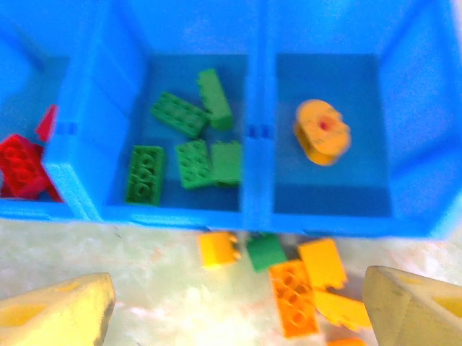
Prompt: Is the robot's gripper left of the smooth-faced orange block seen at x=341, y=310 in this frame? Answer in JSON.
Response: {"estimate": true}

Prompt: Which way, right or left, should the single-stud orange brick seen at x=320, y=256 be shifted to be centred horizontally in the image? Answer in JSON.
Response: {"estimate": "left"}

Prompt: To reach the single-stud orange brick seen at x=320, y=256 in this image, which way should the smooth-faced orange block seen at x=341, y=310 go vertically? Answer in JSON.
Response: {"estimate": "up"}

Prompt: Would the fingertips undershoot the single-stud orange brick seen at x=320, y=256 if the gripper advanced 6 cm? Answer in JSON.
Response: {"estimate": true}

